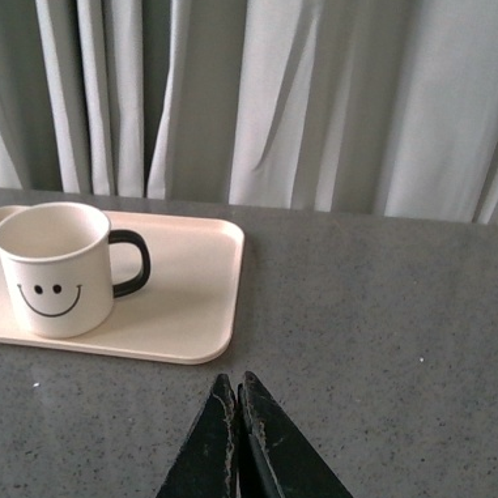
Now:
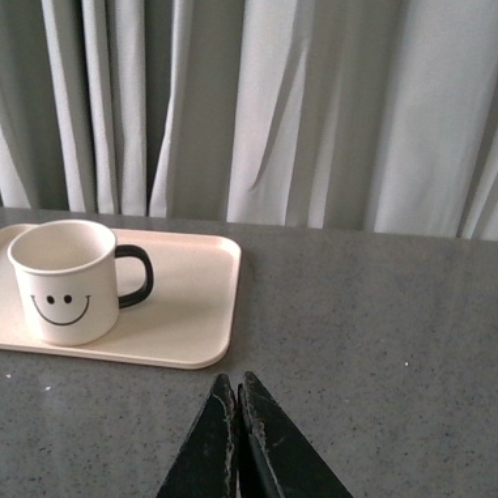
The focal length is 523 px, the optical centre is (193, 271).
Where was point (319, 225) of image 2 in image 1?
[327, 208]
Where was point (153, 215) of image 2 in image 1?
[151, 196]
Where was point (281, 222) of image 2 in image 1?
[287, 205]
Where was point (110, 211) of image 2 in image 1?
[106, 191]
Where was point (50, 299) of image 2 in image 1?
[38, 289]
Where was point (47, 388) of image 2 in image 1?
[35, 385]
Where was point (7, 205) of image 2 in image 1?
out of view
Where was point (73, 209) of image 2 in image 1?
[67, 190]
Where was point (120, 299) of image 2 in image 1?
[115, 288]
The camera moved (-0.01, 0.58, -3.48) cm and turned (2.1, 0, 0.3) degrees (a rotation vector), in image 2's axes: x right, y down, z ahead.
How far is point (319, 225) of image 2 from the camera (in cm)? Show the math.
In image 1: (327, 208)
Lens distortion: small
With the camera's turn undone = (327, 208) rotated by (-2.1, 0, -0.3) degrees = (326, 227)
Disparity in x = 326 - 319 = 7 px, too small to triangulate
Depth: about 68.0 cm
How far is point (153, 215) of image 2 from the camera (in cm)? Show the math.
In image 1: (151, 196)
Lens distortion: small
With the camera's turn undone = (151, 196) rotated by (-2.1, 0, -0.3) degrees = (151, 216)
Disparity in x = 151 - 153 = -2 px, too small to triangulate
Depth: about 71.4 cm
